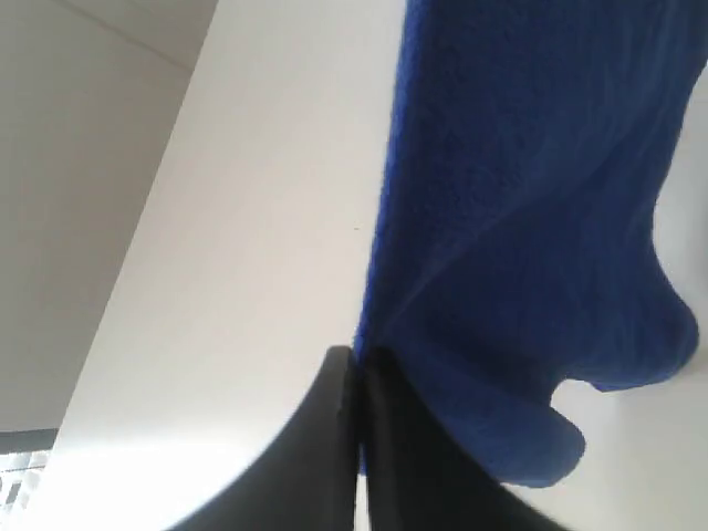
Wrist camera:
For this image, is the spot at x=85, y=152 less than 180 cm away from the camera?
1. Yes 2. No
1
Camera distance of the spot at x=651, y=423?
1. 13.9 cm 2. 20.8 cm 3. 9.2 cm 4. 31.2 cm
4
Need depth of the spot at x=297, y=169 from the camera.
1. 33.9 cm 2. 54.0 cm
2
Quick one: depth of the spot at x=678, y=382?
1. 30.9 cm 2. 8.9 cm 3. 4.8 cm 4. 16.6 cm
1
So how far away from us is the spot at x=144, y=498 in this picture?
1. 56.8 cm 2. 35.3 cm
1
